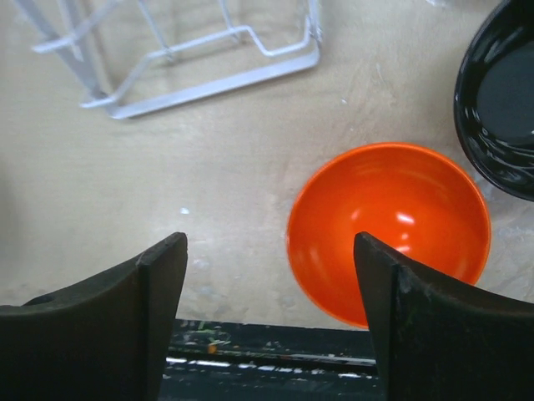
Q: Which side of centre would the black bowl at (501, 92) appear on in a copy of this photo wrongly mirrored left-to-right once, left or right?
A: Left.
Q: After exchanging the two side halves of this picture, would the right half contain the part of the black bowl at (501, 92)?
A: No.
